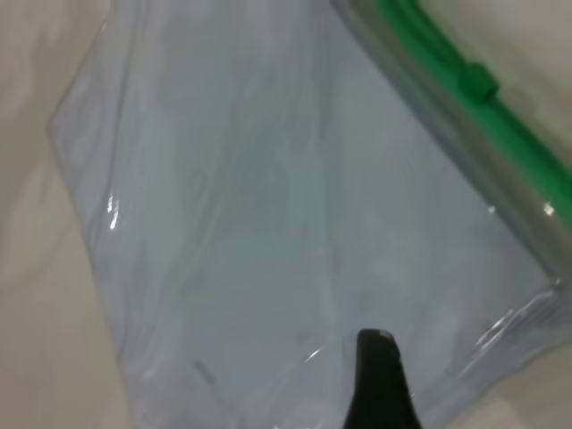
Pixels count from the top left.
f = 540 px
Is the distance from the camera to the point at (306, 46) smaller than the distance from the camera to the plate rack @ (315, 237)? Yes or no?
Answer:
I can't tell, because I don't see any plate rack.
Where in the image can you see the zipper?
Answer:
(430, 44)
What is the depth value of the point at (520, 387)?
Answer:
Approx. 6.5 in.
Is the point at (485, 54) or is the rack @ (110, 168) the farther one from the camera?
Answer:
I can't find the rack in this picture.
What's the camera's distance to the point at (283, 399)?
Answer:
Approx. 8.8 in.
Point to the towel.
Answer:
This photo doesn't show any towel.
